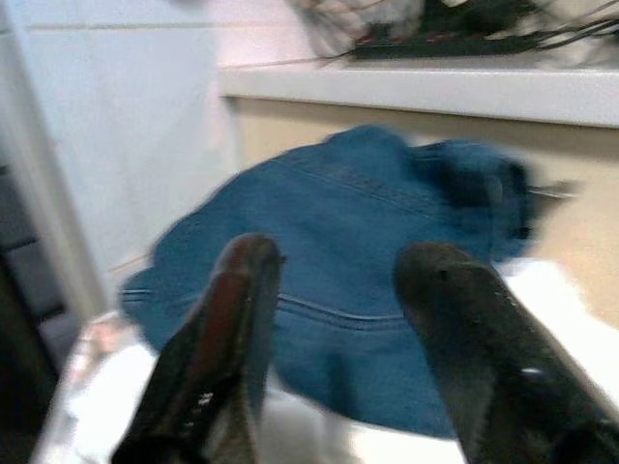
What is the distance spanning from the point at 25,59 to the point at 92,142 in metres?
0.088

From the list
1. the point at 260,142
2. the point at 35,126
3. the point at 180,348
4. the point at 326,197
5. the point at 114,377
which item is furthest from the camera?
the point at 260,142

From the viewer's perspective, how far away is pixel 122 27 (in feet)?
1.293

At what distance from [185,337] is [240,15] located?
0.512 metres

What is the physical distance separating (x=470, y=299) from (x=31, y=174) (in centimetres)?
53.4

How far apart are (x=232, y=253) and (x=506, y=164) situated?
0.228 meters

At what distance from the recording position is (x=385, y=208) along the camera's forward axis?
281mm

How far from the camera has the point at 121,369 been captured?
22.7 centimetres

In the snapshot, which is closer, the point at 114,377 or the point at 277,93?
the point at 114,377

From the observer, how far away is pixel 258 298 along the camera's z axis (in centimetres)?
7.4

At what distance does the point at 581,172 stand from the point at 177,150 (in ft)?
1.326

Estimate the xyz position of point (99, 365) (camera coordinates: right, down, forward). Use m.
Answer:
(-0.127, 0.085, 0.236)

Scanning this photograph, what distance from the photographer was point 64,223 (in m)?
0.468

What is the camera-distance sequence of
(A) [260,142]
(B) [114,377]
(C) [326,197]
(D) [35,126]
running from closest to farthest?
(B) [114,377] → (C) [326,197] → (D) [35,126] → (A) [260,142]

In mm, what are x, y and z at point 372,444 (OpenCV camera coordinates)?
(29, 99, 177)

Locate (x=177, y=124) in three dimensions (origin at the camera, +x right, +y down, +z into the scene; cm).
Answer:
(-15.5, -12.0, 46.1)

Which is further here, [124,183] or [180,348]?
[124,183]

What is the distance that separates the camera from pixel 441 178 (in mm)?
273

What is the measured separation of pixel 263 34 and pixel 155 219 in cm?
28.0

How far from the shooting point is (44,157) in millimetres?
427

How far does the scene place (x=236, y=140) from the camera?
52.9cm

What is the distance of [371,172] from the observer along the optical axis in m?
0.305

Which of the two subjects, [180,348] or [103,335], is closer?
[180,348]
